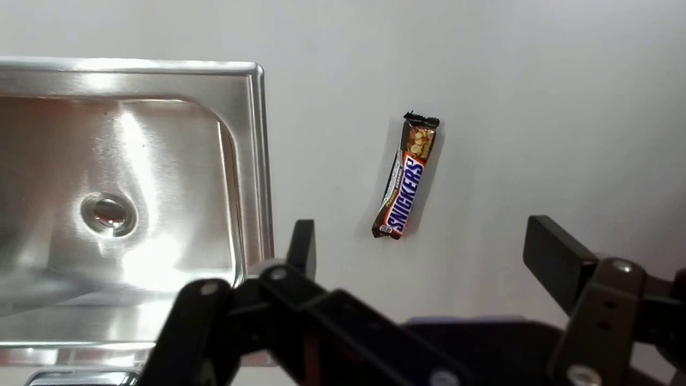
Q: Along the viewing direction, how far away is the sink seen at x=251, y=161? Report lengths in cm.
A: About 38.0 centimeters from the camera.
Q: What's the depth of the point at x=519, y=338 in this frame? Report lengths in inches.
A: 3.6 inches from the camera.
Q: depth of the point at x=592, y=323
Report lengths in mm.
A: Close to 87 millimeters.
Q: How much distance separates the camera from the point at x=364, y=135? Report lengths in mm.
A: Roughly 374 millimeters from the viewpoint.
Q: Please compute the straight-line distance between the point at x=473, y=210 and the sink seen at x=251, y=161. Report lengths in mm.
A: Just about 231 millimeters.
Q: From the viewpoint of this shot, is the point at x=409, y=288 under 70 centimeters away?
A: yes
